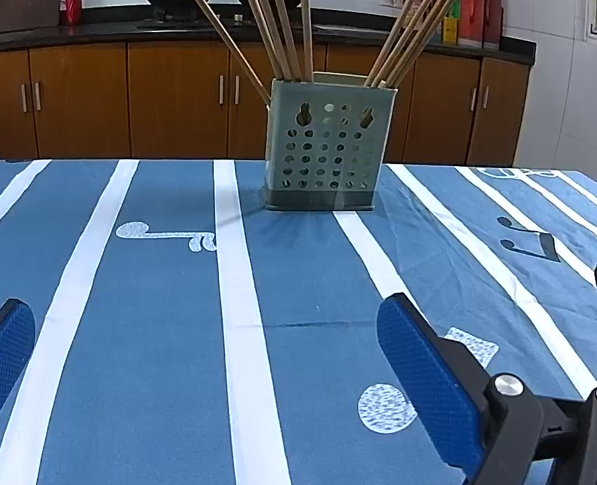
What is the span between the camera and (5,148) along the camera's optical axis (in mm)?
1268

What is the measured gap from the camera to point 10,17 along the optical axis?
136.5cm

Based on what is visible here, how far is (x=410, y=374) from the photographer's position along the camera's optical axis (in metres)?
0.100

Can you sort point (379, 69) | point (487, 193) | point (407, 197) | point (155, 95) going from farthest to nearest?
point (155, 95) > point (487, 193) > point (407, 197) > point (379, 69)

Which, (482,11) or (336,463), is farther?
(482,11)

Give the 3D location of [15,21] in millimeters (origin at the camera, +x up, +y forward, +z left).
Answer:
(1012, 1382, 1284)

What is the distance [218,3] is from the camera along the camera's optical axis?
5.581ft

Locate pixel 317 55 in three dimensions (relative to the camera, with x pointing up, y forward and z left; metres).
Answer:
(0.693, 1.453, -0.095)

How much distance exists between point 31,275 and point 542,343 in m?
0.427

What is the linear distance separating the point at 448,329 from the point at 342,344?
0.090 meters

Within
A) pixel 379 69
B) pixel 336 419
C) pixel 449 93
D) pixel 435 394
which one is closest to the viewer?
pixel 435 394

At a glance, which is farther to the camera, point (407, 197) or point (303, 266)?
point (407, 197)

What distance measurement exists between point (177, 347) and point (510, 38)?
2.279 metres

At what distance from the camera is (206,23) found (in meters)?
1.390

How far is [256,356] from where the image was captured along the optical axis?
26.7 centimetres

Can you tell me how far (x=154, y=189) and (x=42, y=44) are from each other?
1159 millimetres

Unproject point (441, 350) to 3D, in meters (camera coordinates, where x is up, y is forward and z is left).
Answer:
(-0.025, 0.090, -0.034)

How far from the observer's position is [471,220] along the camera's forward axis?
1.577 ft

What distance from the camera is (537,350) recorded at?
0.951 feet

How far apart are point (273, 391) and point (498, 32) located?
7.421 feet

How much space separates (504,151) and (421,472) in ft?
6.904

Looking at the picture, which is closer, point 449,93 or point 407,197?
point 407,197

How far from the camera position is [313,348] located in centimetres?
27.9
